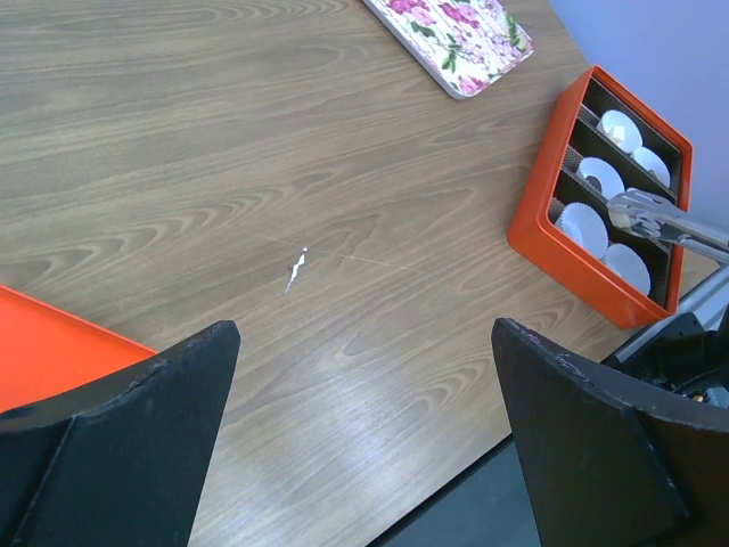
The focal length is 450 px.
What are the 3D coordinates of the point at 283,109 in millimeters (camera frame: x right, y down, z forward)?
(-87, -170, 451)

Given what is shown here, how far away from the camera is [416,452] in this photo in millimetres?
383

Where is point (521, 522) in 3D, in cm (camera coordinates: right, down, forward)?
(13.8, 22.2, 39.9)

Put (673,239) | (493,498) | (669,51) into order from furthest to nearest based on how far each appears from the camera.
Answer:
(669,51) > (673,239) > (493,498)

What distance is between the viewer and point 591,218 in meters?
0.529

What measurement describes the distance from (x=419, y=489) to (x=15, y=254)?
0.359m

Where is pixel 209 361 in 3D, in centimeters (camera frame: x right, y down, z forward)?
(-4.4, 2.4, 12.4)

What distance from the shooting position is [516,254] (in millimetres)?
510

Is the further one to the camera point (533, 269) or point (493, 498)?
point (533, 269)

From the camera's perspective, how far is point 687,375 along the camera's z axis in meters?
0.493

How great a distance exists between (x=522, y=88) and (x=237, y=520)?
24.54 inches

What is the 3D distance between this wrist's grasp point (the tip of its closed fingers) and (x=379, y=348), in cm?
25.8

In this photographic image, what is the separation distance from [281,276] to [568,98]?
476mm

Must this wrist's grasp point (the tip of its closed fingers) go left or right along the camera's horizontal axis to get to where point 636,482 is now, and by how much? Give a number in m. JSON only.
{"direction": "right", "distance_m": 0.045}

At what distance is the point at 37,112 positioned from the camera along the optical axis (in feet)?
1.165

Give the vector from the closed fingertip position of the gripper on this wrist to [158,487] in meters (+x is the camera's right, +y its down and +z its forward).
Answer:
(-0.043, 0.027, -0.055)

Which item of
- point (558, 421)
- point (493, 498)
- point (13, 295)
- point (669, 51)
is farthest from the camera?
point (669, 51)

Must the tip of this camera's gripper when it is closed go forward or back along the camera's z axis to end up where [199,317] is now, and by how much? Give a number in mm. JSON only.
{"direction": "forward", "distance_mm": 201}

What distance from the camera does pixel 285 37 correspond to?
486 millimetres

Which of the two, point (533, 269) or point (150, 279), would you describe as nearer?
point (150, 279)

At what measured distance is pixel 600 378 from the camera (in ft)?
0.299

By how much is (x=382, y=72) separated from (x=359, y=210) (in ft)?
0.640

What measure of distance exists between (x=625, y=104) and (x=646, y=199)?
22.7cm

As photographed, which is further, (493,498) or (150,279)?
(493,498)

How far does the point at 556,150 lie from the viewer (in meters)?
0.528

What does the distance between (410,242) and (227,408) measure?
23.5cm

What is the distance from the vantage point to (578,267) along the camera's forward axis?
1.597 ft
